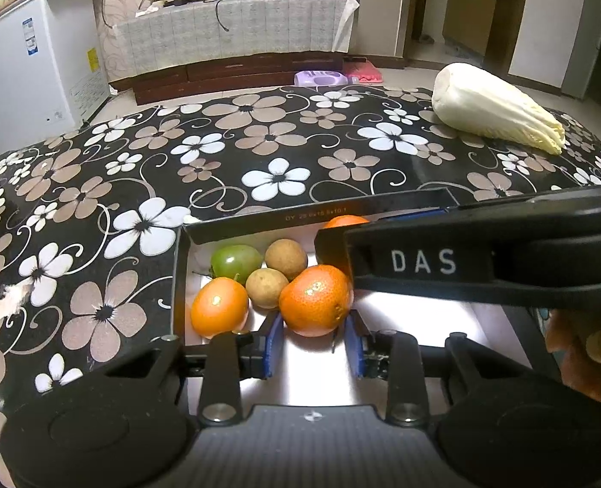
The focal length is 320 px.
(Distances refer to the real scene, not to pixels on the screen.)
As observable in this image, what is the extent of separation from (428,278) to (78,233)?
0.28 m

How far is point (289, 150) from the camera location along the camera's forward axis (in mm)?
303

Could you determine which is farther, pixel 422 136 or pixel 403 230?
pixel 422 136

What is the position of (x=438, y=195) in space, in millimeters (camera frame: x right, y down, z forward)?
(91, -33, 196)

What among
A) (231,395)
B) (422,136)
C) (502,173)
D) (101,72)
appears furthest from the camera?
(101,72)

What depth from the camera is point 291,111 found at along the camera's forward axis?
0.36 m

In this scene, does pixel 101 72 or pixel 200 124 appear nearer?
pixel 200 124

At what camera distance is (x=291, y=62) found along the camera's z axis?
1.45m

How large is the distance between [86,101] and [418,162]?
181.9cm

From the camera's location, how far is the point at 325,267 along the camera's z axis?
15.5cm

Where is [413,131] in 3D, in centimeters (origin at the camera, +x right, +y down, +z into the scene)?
(12.9, -13.0, 33.6)

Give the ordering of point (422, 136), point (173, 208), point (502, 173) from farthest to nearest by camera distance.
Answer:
point (422, 136) → point (502, 173) → point (173, 208)

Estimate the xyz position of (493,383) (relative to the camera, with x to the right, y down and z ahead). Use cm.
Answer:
(4.5, 3.3, 6.0)

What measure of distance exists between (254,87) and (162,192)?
4.850 feet

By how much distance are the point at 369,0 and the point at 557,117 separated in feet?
5.36

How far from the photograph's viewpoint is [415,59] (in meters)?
1.97

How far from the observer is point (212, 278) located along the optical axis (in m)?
0.18

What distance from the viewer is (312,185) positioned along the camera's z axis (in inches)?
10.44

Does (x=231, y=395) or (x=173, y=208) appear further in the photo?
(x=173, y=208)

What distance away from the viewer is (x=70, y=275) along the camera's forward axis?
20.1cm

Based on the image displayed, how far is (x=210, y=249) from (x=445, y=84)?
316 millimetres

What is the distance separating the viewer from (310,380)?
0.16 m

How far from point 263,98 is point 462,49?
3.11 metres
